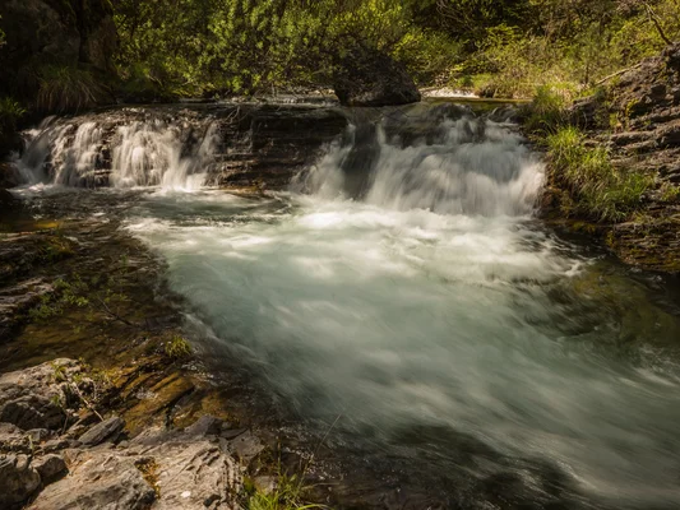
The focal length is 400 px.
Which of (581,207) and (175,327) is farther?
(581,207)

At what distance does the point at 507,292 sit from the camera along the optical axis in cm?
509

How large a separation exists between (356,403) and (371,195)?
237 inches

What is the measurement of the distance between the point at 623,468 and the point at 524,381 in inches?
39.6

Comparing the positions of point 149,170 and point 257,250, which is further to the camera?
point 149,170

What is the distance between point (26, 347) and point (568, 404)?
4.61m

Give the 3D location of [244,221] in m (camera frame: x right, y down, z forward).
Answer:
(-1.74, -0.62, 7.28)

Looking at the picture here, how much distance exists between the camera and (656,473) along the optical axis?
8.88 ft

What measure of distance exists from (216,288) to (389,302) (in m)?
2.10

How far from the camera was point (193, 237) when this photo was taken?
6.38 meters

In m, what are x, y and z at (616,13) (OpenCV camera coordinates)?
(7.91, -6.90, 11.13)

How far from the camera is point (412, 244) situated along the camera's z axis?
256 inches

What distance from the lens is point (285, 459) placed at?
243 cm

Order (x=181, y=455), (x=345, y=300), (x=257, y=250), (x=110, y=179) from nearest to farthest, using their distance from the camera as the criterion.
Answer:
(x=181, y=455), (x=345, y=300), (x=257, y=250), (x=110, y=179)

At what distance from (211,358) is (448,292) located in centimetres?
303

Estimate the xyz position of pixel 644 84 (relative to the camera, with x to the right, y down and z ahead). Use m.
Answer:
(5.05, -2.82, 6.45)

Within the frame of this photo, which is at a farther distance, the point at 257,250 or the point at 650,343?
the point at 257,250

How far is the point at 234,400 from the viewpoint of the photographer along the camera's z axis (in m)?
2.93

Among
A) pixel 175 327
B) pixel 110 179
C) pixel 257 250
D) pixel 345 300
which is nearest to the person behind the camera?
pixel 175 327

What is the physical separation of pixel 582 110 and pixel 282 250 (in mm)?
6034

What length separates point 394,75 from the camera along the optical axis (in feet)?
36.4

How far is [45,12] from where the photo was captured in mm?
11063

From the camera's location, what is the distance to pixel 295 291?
496 cm
